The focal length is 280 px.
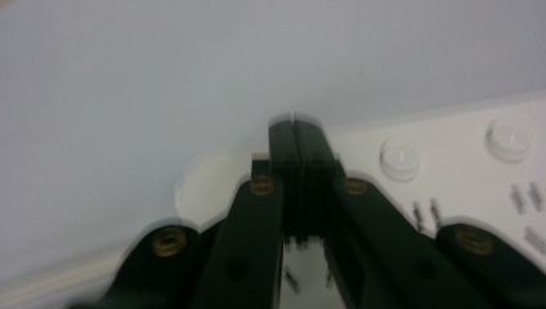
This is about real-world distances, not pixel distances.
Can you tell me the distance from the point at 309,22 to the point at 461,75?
94mm

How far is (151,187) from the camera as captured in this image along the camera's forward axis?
0.150m

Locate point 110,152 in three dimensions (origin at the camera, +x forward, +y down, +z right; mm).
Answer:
(160, -1, -94)

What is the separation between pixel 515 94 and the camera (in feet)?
0.485

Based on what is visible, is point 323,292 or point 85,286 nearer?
point 323,292

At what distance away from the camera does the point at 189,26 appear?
18.8 centimetres

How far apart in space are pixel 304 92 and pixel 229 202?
85 millimetres

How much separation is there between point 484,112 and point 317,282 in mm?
96

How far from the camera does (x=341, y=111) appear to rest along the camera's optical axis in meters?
0.155

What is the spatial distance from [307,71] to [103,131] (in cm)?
12.6

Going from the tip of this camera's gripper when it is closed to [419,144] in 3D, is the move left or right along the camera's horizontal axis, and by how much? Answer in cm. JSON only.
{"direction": "right", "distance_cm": 5.4}

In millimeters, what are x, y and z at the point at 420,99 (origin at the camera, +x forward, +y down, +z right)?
(152, -30, 81)

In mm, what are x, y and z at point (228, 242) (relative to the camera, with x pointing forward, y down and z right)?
(58, 18, -9)

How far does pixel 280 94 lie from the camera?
162 millimetres

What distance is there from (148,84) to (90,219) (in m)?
0.085

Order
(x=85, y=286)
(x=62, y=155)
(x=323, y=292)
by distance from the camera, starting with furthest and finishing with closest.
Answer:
(x=62, y=155) > (x=85, y=286) > (x=323, y=292)

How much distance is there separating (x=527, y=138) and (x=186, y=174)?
0.137 metres

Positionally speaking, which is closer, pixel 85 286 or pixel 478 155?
pixel 478 155

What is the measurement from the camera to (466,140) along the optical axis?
0.111 metres

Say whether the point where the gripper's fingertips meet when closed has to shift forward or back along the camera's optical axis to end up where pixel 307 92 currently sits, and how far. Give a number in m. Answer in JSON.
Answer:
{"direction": "forward", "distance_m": 0.053}

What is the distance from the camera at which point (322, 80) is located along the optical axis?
0.534 feet

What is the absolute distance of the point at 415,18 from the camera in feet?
0.563

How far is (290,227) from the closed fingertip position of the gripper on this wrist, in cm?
3.4

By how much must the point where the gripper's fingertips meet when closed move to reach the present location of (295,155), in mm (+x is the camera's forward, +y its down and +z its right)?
(-20, 5, 2)

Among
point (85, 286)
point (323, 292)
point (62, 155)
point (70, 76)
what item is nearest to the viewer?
point (323, 292)

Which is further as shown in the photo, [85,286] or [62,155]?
[62,155]

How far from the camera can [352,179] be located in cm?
8.1
